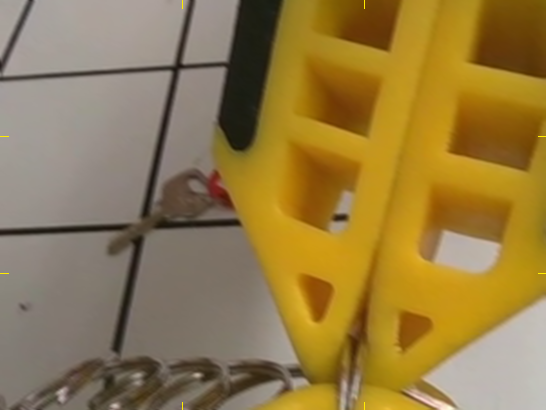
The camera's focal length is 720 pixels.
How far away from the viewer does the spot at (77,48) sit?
400 mm
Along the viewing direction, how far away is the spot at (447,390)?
253 mm
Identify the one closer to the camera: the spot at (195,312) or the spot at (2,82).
The spot at (195,312)
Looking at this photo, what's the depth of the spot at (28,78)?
390 mm
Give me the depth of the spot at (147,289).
298 mm
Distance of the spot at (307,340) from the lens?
97 mm
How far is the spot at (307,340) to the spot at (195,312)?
196 mm
